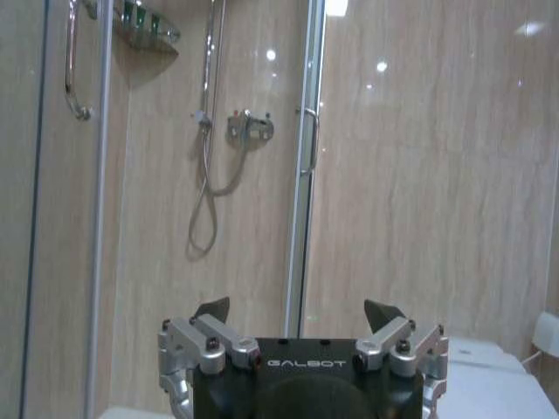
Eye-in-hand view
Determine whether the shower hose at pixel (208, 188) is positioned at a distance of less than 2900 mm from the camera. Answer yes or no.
yes
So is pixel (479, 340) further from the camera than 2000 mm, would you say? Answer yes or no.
no
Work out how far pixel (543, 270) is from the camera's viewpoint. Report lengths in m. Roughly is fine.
Looks like 1.21 m.
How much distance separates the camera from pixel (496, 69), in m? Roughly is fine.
It's 1.22 m away.
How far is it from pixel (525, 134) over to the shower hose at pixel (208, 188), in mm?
I'd say 1375 mm.
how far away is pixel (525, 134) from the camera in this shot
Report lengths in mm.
The camera is 1217 mm from pixel (525, 134).
